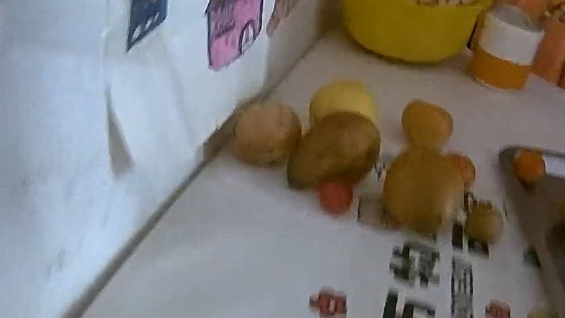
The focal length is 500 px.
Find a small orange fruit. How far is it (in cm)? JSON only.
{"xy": [527, 166], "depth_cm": 41.2}
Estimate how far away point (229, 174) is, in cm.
35.8
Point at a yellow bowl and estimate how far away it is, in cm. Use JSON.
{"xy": [390, 25], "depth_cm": 54.3}
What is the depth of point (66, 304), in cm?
23.1
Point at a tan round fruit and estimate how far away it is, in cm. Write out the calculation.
Location: (427, 124)
Edge pixels: (401, 118), (451, 133)
Span in the image = √((451 - 401)² + (133 - 118)²) = 52 px
Real span ≈ 4.7 cm
Distance from the camera = focal length × real span / span in the image = 500 × 4.7 / 52 = 45.2 cm
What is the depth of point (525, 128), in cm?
51.6
